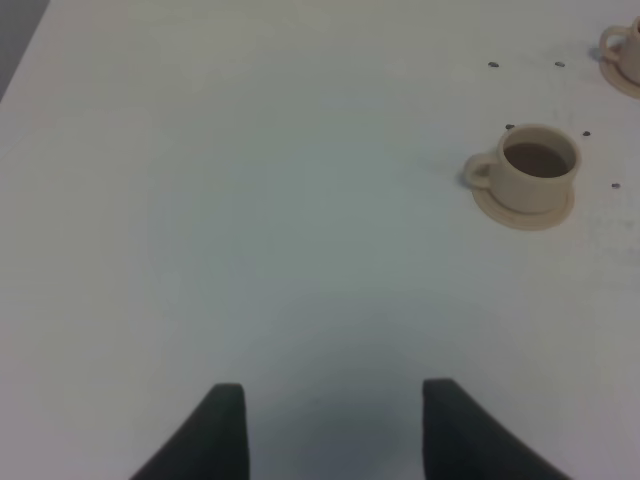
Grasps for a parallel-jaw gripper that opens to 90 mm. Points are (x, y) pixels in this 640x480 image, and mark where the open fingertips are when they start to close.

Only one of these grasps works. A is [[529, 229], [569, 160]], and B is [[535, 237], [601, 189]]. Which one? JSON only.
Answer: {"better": "A", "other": "slips"}

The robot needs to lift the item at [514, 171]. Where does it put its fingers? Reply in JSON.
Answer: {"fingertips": [[457, 160], [570, 216]]}

